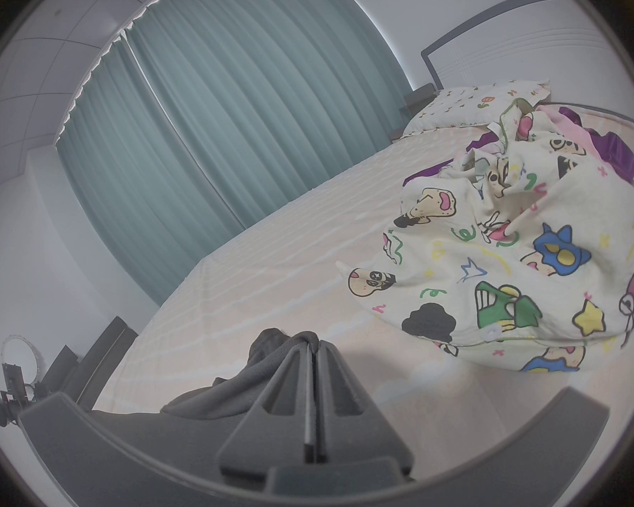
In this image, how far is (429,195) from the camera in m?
0.130

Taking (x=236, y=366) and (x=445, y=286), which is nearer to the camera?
(x=445, y=286)

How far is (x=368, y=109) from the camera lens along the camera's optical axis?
111.9 cm

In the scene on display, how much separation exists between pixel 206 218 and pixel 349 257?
5.063 feet

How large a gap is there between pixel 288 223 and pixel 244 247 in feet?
0.729

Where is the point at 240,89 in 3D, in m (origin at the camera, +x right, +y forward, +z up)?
(-0.530, 0.951, 1.155)

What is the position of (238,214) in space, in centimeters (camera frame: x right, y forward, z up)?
(-63.8, 139.5, 31.8)

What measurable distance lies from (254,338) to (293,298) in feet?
0.263

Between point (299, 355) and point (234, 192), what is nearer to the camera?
point (299, 355)

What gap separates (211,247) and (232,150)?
2.871ft

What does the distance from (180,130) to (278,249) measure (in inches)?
56.64

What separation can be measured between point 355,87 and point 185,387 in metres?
1.698

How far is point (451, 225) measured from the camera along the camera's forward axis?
0.128 meters

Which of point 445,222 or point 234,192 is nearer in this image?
point 445,222

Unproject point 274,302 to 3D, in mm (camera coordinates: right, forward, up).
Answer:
(-68, 282, -78)

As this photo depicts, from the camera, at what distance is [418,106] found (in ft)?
3.126

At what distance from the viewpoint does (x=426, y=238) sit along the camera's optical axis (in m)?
0.151

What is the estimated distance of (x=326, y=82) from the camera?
990mm

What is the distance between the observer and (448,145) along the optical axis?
433 mm

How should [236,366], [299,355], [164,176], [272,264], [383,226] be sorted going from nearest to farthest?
[299,355] < [236,366] < [383,226] < [272,264] < [164,176]

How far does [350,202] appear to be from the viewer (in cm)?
46.9

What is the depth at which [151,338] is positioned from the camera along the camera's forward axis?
445 millimetres

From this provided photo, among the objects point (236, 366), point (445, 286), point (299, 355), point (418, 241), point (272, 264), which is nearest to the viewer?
point (299, 355)
